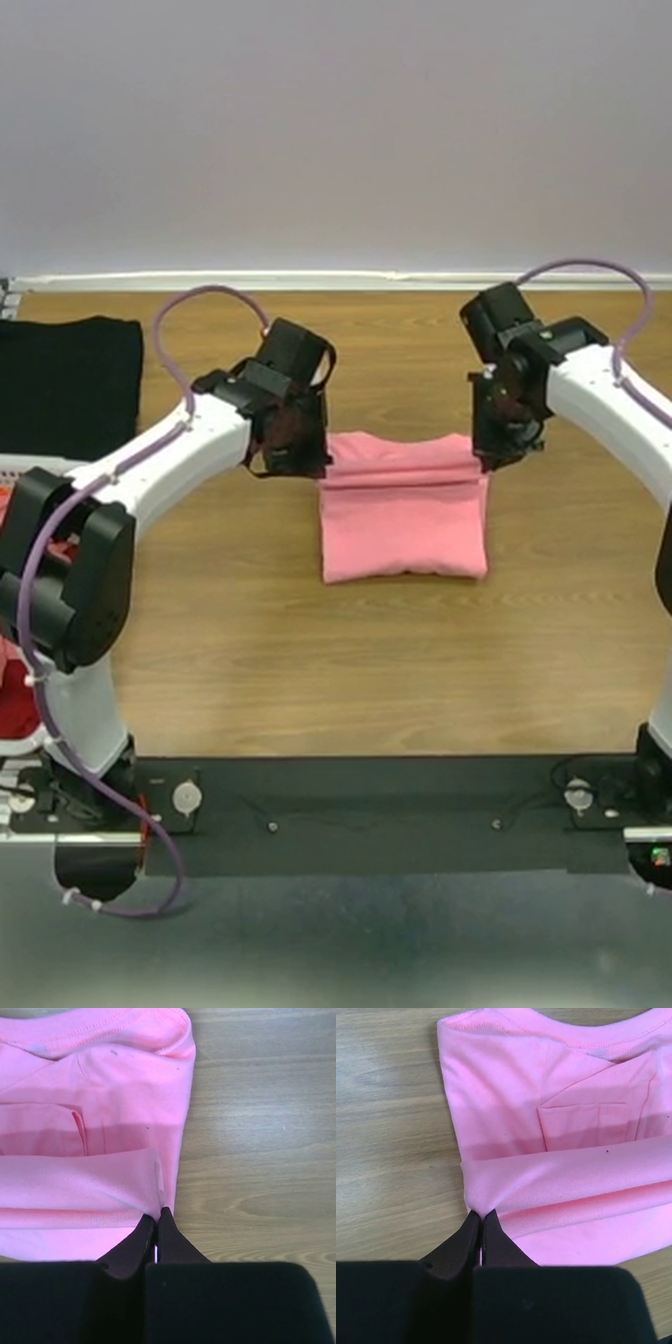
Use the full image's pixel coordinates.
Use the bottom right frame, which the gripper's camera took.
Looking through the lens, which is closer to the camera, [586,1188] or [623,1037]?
[586,1188]

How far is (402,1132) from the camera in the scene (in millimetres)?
192

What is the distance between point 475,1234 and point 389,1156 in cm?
12.2

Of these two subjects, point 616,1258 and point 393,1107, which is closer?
point 393,1107

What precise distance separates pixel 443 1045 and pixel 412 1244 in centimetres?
15.5

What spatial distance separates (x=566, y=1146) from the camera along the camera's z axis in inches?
8.84

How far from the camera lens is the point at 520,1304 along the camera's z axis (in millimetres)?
31

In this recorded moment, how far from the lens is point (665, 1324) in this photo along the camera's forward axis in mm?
400

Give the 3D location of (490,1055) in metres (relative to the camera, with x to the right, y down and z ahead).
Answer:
(-0.009, -0.081, 0.185)

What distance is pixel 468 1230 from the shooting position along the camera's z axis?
10.6cm

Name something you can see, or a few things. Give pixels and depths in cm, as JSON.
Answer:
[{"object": "cloth", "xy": [584, 1179], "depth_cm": 16.6}]

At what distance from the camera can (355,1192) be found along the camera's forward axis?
19.7 cm

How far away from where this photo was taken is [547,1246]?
23.4 cm

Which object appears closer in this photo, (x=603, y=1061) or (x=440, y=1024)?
(x=440, y=1024)

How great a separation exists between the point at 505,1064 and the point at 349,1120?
0.369ft

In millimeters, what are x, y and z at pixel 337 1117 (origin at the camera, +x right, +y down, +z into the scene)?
(-110, -39, 176)

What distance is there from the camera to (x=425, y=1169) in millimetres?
207
